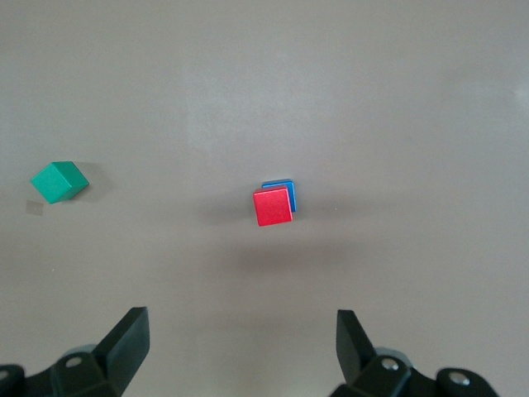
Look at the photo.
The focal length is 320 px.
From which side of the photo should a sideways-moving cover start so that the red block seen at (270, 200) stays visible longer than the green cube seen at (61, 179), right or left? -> Left
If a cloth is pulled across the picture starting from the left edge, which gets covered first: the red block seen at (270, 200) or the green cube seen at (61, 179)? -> The green cube
